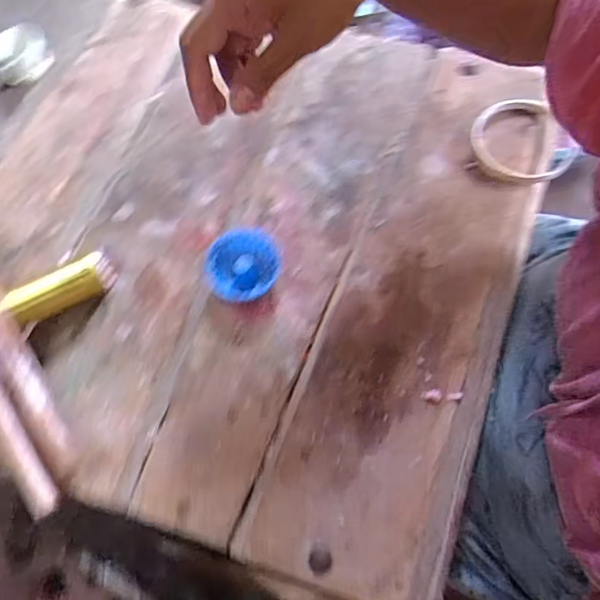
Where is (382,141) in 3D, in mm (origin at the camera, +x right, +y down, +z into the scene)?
(80, -154, 528)

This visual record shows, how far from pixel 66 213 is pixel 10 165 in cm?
8.4

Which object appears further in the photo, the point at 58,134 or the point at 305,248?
the point at 58,134

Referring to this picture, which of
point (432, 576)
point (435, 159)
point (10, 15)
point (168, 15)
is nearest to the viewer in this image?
point (432, 576)

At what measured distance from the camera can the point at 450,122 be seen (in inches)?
20.73

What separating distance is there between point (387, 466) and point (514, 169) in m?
0.29

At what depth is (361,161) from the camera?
51.7cm

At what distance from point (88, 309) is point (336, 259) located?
0.706ft

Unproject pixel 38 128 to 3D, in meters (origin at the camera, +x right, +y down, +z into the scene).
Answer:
(-0.259, -0.170, 0.540)

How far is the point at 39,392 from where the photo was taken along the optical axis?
15.97 inches

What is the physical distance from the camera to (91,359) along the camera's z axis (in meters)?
0.45

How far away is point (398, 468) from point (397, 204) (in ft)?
0.76

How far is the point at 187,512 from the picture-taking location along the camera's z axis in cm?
40.1

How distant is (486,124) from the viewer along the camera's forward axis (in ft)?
1.71

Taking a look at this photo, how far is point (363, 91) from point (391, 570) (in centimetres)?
43.6

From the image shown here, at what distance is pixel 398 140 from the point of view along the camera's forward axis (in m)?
0.53

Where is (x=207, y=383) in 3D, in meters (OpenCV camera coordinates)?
(-0.074, 0.066, 0.436)

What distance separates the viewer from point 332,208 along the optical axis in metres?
0.50

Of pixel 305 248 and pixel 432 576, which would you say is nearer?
pixel 432 576

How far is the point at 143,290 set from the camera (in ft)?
1.53

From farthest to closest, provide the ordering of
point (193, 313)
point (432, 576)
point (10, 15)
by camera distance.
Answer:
point (10, 15), point (193, 313), point (432, 576)

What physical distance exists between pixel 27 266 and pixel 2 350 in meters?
0.11

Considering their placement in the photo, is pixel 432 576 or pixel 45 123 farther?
pixel 45 123
